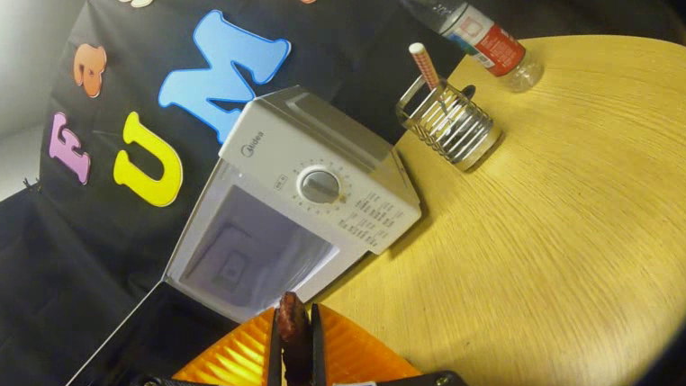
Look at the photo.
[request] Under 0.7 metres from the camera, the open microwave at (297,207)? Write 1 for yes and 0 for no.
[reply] 1
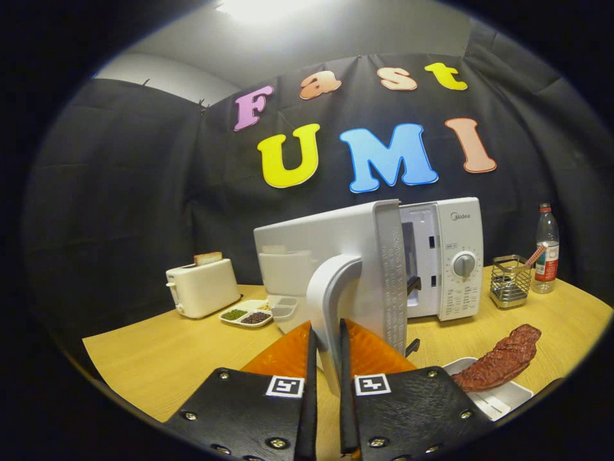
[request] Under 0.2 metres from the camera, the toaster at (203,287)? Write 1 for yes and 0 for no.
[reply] 0
